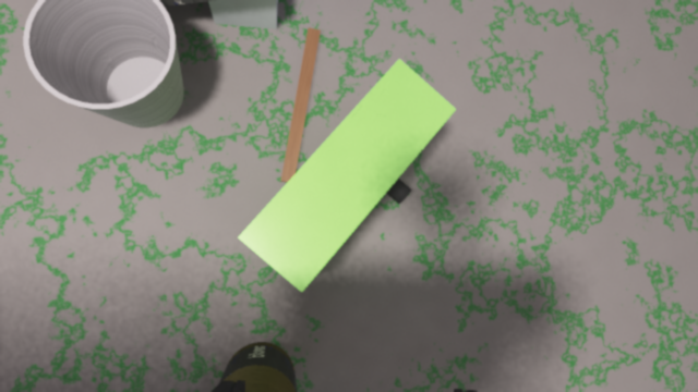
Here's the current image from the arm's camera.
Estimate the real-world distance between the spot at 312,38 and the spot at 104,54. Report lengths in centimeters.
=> around 16.3cm
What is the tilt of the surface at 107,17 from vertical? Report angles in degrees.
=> around 8°
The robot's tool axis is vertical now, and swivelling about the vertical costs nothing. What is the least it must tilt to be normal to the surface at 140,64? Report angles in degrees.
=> around 0°
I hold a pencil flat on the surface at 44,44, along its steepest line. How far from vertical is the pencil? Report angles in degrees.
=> around 8°
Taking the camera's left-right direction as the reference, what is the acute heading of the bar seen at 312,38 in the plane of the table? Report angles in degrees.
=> around 81°
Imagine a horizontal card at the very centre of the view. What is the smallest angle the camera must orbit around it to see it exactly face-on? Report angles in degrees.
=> around 11°
